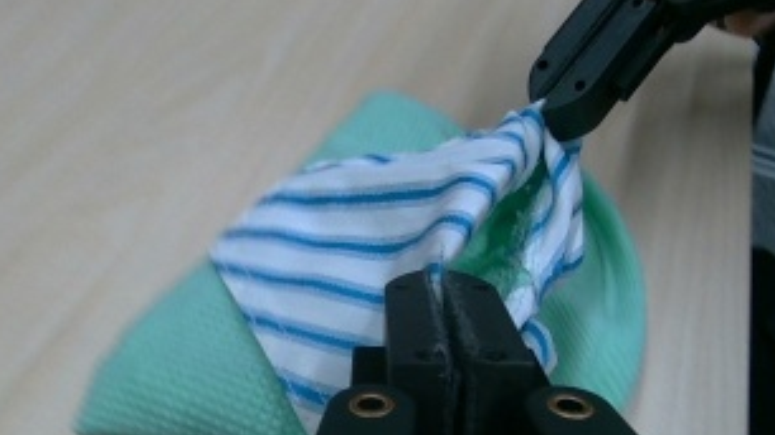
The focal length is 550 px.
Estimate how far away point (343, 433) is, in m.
0.067
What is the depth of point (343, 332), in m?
0.134
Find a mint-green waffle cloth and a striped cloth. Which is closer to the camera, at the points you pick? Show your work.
Mint-green waffle cloth: pixel (188, 403), depth ≈ 13.3 cm
Striped cloth: pixel (373, 216), depth ≈ 15.5 cm
Compare the depths: 13.3 < 15.5
Closer to the camera: mint-green waffle cloth
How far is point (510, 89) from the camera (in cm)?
27.0
